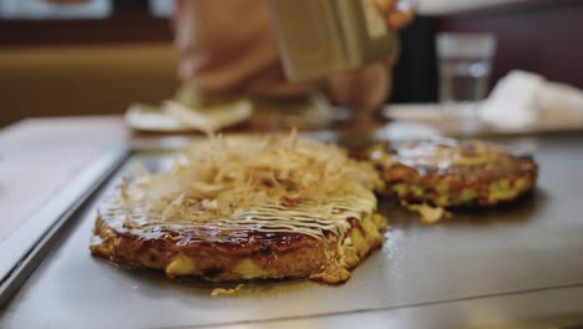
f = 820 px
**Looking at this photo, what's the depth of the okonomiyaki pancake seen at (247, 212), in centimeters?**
The camera is 55.1 centimeters from the okonomiyaki pancake seen at (247, 212).

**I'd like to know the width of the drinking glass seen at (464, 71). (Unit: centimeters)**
I'd estimate 5.9 centimeters.

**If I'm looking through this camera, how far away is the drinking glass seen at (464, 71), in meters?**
Roughly 0.935 meters from the viewpoint.

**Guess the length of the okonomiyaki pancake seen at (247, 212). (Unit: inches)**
Estimated 7.4 inches.

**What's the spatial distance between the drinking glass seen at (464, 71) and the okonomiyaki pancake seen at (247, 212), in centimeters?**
About 46.7 centimeters.

